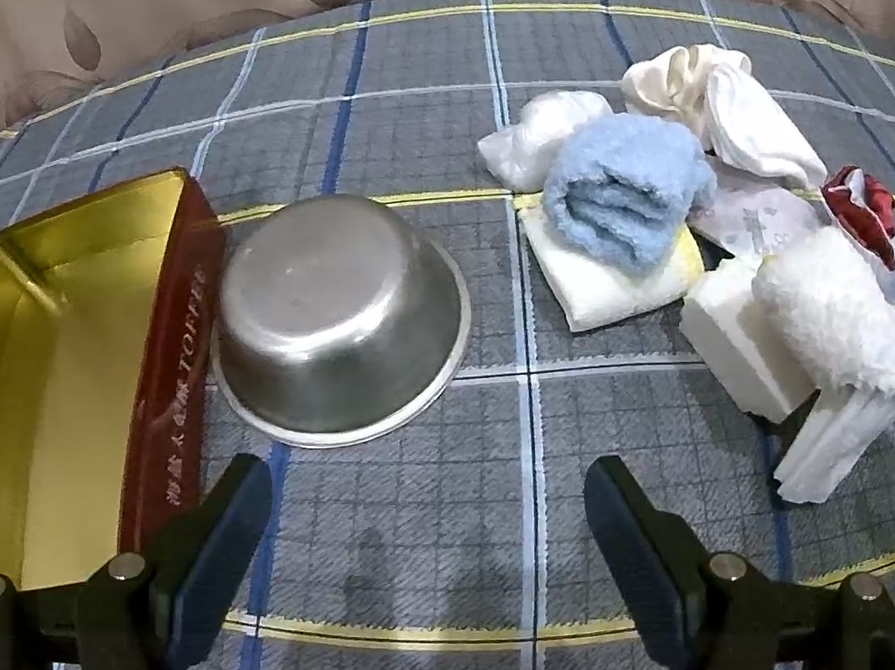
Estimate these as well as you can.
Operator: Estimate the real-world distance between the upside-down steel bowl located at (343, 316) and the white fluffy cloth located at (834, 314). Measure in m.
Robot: 0.178
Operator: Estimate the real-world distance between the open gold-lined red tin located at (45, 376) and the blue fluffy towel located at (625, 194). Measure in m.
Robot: 0.317
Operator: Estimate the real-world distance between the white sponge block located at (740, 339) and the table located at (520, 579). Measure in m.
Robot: 0.126
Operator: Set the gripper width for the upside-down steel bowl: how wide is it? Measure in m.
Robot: 0.107
